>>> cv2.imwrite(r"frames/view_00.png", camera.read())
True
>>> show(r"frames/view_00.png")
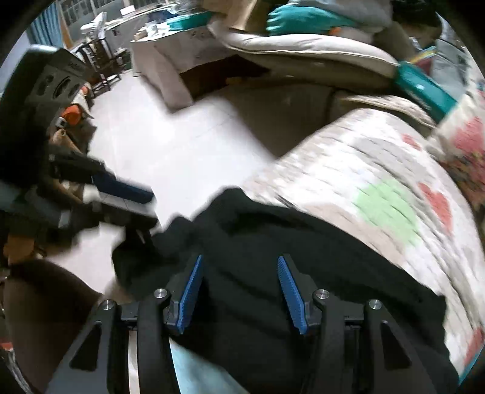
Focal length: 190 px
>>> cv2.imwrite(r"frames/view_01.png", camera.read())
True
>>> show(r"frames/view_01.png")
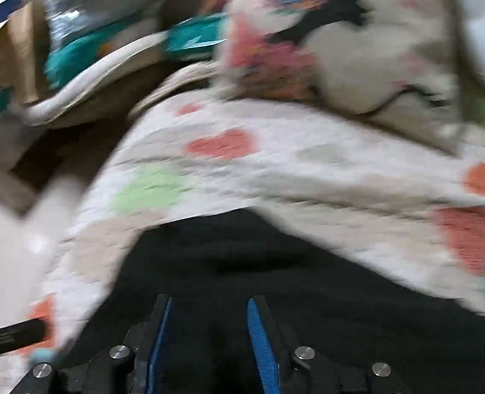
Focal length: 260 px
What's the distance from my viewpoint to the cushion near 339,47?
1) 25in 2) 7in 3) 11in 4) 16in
3
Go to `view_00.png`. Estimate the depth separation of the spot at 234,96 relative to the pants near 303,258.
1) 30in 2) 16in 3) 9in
1
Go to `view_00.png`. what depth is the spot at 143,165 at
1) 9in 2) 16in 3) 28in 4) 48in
3
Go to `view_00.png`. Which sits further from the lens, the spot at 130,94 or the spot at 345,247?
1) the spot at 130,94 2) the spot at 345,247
1
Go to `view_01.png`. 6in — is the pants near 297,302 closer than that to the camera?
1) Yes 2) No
2
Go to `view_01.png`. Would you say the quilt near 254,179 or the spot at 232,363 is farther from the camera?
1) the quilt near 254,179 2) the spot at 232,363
1
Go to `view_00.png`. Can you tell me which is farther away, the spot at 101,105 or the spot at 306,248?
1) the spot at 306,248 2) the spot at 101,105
2
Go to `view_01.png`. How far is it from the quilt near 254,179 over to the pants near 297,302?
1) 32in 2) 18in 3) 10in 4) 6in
4
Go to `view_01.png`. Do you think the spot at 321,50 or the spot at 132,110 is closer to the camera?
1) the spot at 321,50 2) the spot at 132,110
1
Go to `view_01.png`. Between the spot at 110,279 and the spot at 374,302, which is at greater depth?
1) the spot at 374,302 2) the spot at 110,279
2
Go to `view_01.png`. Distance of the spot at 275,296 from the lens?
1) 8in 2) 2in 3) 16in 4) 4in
1
